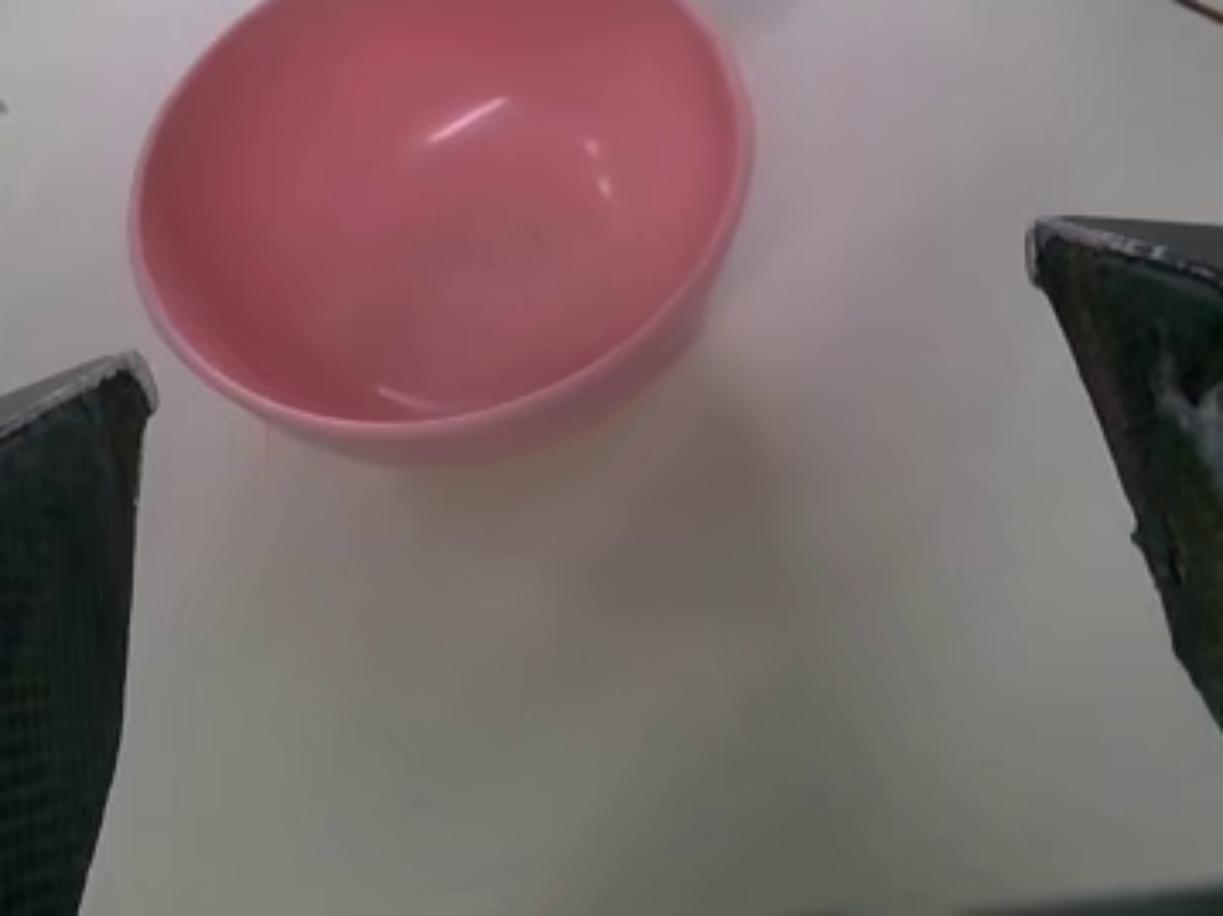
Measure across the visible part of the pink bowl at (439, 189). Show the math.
True span ~ 13.0 cm
Edge pixels: (149, 305), (733, 72)
Span in pixels = sqrt((733 - 149)**2 + (305 - 72)**2) = 629 px
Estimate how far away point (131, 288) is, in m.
0.331
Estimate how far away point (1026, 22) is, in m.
0.354
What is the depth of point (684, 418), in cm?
29.4
